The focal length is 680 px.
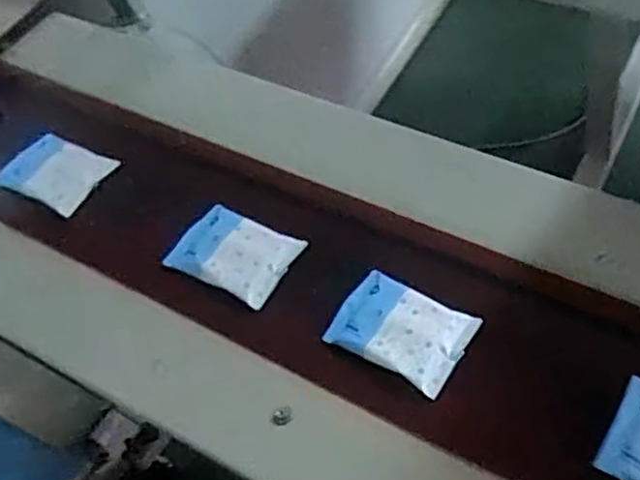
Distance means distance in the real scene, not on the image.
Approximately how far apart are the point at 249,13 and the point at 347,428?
165.9cm

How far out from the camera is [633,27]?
138.7cm

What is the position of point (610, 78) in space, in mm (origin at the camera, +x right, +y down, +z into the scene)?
(688, -387, 1513)

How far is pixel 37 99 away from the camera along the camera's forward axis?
98.9cm

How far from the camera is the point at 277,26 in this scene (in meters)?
1.97

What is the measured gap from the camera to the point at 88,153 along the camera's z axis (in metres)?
0.90

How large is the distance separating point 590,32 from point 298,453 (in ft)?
3.97

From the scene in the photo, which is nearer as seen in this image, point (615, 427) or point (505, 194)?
point (615, 427)

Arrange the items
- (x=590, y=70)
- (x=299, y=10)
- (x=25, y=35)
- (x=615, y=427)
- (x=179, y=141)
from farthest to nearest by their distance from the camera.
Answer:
1. (x=299, y=10)
2. (x=590, y=70)
3. (x=25, y=35)
4. (x=179, y=141)
5. (x=615, y=427)

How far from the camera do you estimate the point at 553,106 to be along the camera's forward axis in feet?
5.54

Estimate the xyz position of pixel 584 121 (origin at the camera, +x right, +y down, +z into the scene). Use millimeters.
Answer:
(673, -306, 1636)

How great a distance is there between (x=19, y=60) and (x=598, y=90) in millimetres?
1189

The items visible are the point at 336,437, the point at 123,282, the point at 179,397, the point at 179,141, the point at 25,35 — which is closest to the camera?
the point at 336,437

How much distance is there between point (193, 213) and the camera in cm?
81.6

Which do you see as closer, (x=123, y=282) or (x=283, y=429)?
(x=283, y=429)

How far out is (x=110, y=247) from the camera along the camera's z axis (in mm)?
817

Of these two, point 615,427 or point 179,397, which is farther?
point 179,397

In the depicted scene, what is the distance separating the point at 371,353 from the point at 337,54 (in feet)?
4.97

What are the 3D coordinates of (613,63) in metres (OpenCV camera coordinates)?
(0.681, -0.416, 1.481)

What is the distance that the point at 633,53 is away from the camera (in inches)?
56.27

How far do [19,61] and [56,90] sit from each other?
0.380 ft

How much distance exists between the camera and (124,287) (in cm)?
78.5

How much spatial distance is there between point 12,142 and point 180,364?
422mm
